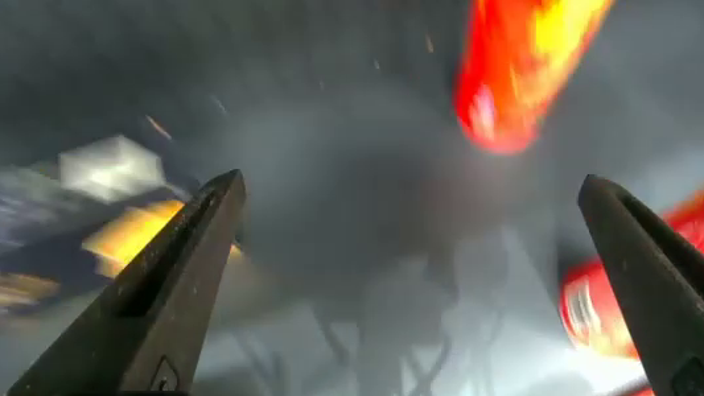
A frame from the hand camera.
How far is the spot at pixel (110, 265) located from the spot at pixel (532, 77), in centimetres? Digits only.
26.8
depth check: the spot at pixel (679, 29) beyond the spot at pixel (11, 239)? True or false?
true
which one closer to camera, the spot at pixel (532, 77) or the spot at pixel (492, 207)?
spot at pixel (532, 77)
What distance separates the spot at pixel (111, 232) from the camera, in centimetres? Digits only.
22.3
Can you tell how far the spot at pixel (31, 277) is from the camera, in centimetres? Digits only.
23.4
How far is the spot at pixel (110, 265) from where the picture was taken, in centimetres? Digits only.
25.0
For the log: distance between the spot at pixel (111, 232) and the spot at pixel (31, 277), in centimetres? Digits only.
5.5
